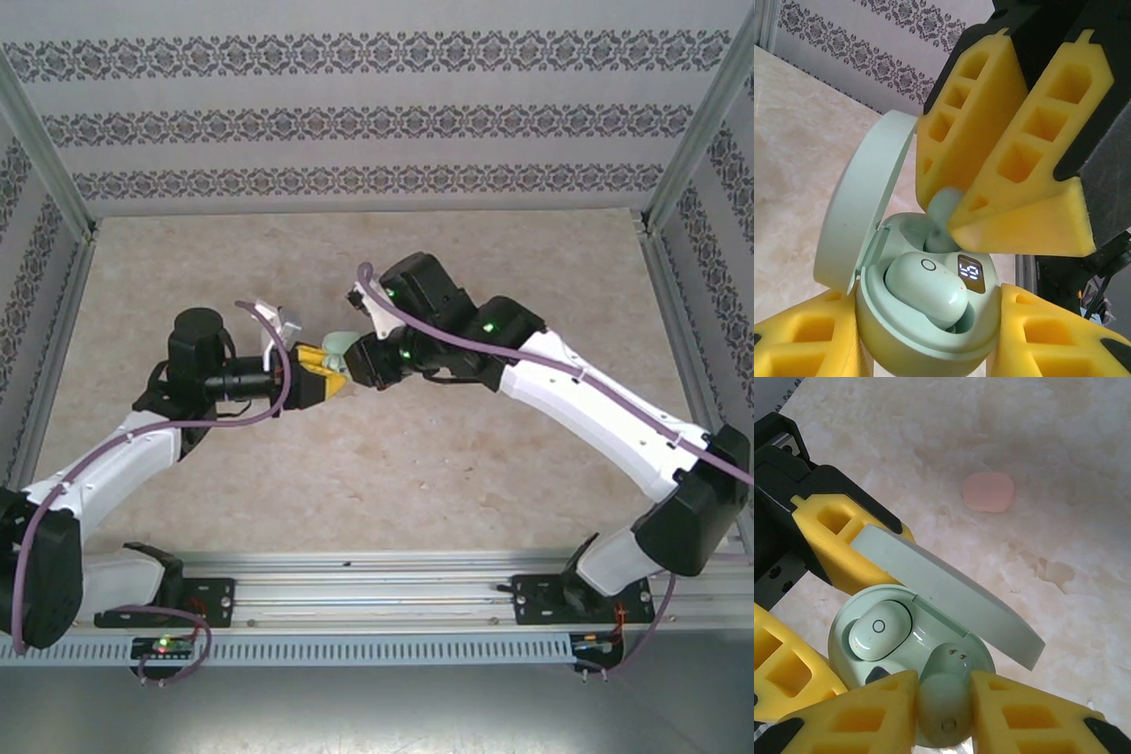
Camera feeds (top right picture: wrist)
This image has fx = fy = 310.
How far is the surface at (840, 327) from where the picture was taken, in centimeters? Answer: 6.4
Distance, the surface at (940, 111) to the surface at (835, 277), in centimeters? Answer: 6.7
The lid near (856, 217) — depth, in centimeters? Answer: 6.7
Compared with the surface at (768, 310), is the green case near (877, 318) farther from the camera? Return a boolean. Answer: false
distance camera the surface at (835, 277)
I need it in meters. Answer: 0.070
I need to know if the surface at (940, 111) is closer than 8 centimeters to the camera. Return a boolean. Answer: false
